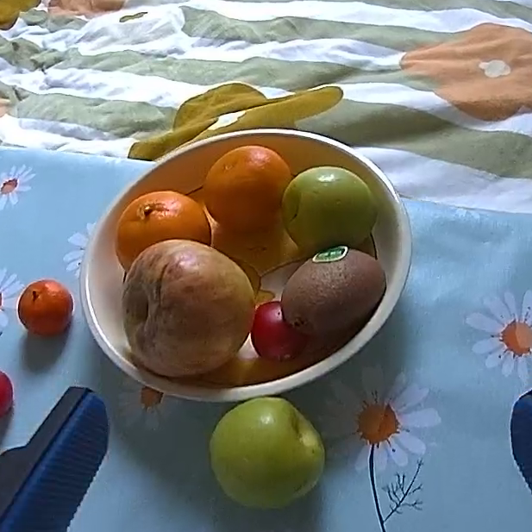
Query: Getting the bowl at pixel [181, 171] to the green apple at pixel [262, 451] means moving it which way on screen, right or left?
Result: Right
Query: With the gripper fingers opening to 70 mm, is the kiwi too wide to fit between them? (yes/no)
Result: No
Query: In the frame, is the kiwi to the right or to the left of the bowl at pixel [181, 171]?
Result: Right
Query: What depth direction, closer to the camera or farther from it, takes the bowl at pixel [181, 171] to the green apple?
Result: Closer
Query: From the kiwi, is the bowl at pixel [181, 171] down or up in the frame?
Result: Up
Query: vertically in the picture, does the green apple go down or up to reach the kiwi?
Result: Up
